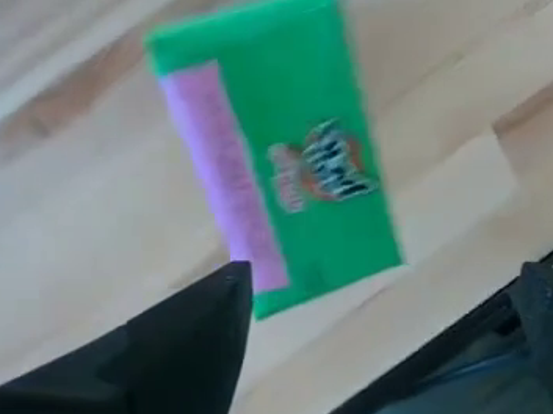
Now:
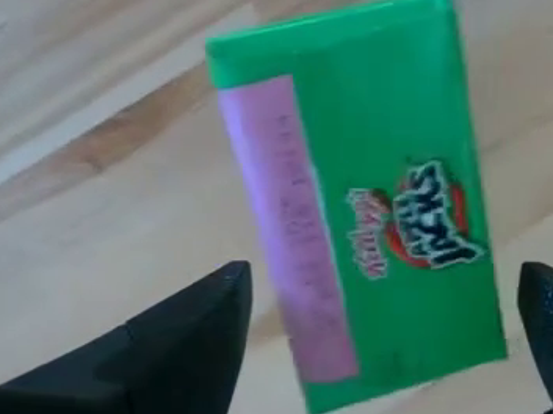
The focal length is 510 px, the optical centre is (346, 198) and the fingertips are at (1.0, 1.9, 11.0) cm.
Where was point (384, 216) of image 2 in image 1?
[297, 164]
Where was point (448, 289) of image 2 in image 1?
[352, 215]
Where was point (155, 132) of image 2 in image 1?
[95, 96]
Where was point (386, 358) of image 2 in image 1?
[308, 269]
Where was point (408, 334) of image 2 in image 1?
[320, 251]
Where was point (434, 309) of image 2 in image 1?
[339, 232]
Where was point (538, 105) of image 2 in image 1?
[438, 54]
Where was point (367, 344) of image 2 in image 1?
[293, 260]
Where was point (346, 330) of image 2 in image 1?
[277, 251]
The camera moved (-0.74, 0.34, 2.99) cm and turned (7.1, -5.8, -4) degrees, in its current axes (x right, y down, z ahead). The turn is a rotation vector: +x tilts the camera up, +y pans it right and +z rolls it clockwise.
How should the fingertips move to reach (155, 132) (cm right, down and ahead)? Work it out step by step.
Same point in image 1: (95, 96)
Lens distortion: small, but the parallax is too slight for a reliable depth
Estimated depth ~ 19.5 cm
Right of the camera = (x - centre x) * depth / focal length = (155 - 346) * 19.5 / 510 = -7.3 cm
Down from the camera = (y - centre y) * depth / focal length = (132 - 198) * 19.5 / 510 = -2.5 cm
From the fingertips = (right, down, depth) - fingertips = (-7.3, -2.5, 19.5) - (1.0, 1.9, 11.0) = (-8.3, -4.4, 8.5) cm
Between the fingers? no
